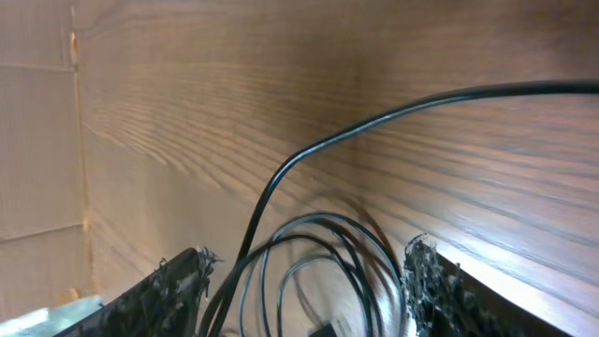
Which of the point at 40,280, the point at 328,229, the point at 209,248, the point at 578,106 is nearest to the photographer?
the point at 578,106

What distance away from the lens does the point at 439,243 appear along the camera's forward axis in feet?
0.640

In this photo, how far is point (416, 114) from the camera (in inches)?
7.70

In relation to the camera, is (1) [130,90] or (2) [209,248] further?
(1) [130,90]

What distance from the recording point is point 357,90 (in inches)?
8.73

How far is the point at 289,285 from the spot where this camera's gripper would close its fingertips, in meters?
0.216

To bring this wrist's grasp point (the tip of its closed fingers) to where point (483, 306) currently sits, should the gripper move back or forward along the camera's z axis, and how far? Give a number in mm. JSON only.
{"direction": "back", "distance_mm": 33}

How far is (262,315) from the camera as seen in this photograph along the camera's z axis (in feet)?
1.081

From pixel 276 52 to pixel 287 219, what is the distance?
0.501 feet

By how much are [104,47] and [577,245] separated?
0.702 m

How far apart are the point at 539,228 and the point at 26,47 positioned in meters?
0.897

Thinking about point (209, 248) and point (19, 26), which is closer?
point (209, 248)

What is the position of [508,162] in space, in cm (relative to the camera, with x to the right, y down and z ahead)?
(11.6, -0.3, 16.5)

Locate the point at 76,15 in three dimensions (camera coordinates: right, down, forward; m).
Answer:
(-0.488, -0.336, 0.666)

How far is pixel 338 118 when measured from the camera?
0.236 meters

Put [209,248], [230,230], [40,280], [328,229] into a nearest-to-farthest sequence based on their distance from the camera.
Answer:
[328,229]
[230,230]
[209,248]
[40,280]

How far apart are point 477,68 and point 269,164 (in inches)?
7.38

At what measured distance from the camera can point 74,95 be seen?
2.354 feet

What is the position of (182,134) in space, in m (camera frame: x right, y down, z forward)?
(-0.150, -0.043, 0.401)

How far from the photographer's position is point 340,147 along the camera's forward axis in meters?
0.238

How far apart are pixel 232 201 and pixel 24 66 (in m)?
0.643

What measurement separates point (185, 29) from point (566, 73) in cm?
36.9

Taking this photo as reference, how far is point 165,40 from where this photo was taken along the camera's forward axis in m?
0.406

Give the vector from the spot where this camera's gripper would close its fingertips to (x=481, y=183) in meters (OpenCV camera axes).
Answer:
(0.107, -0.026, 0.080)

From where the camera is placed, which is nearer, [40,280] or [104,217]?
[104,217]

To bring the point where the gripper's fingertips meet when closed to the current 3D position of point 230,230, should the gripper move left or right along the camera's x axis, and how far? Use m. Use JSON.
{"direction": "left", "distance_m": 0.076}

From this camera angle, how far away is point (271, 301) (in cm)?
31.6
